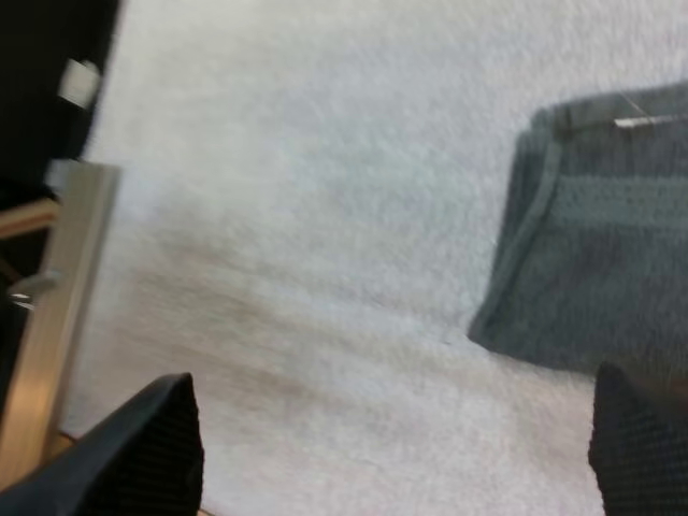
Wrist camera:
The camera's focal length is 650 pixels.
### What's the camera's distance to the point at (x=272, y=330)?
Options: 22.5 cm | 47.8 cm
47.8 cm

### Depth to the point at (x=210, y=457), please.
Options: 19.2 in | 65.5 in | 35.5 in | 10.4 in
19.2 in

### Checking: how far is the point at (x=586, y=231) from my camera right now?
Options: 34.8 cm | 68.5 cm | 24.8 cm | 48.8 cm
34.8 cm

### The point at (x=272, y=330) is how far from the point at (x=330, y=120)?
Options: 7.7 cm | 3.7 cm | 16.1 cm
16.1 cm

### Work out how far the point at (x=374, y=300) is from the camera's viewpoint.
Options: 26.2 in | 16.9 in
16.9 in

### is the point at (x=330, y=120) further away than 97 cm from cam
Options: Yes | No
No

